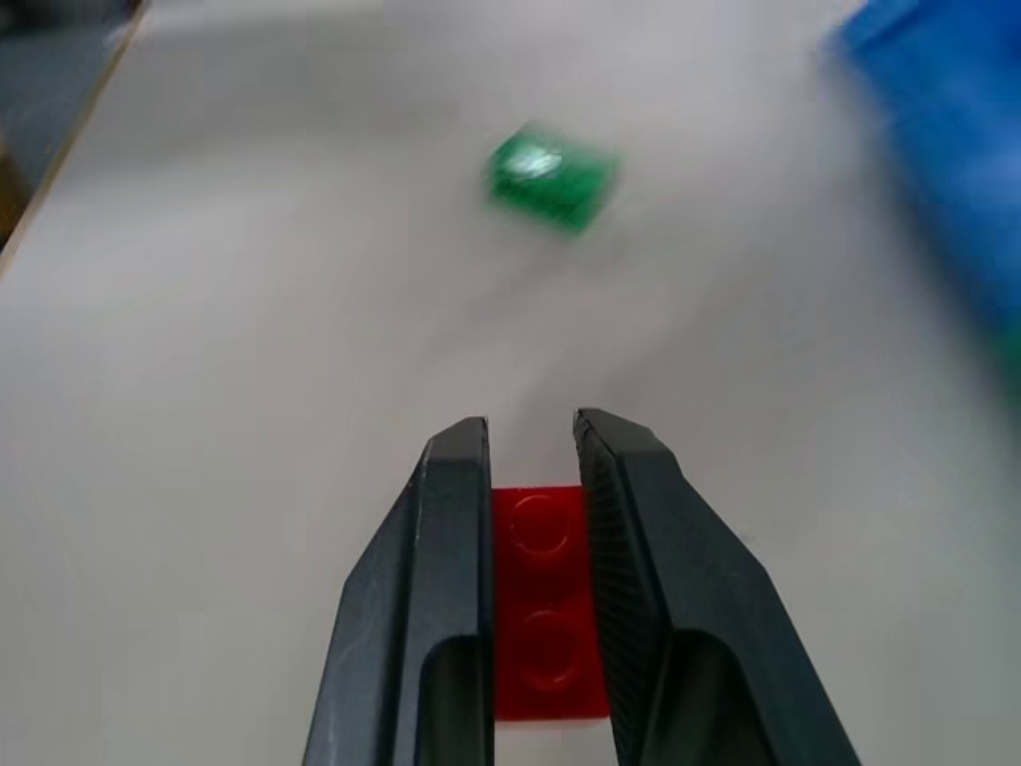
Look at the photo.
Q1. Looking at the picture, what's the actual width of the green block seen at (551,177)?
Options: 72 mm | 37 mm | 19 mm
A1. 37 mm

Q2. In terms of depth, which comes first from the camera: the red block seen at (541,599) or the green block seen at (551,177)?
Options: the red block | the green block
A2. the red block

